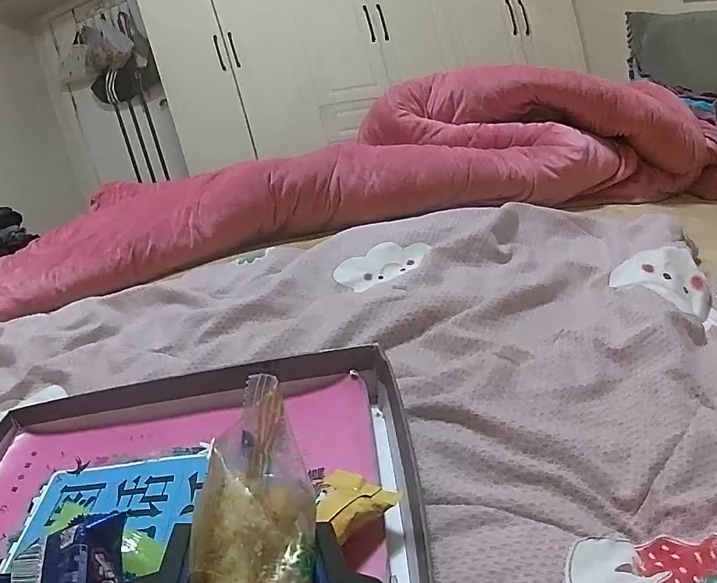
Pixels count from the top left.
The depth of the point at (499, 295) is 14 inches.
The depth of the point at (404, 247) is 20 inches.
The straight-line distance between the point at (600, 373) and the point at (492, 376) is 3 inches.
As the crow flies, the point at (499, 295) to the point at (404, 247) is 6 inches.
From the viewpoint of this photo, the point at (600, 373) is 11 inches away.
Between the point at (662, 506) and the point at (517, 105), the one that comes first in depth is the point at (662, 506).
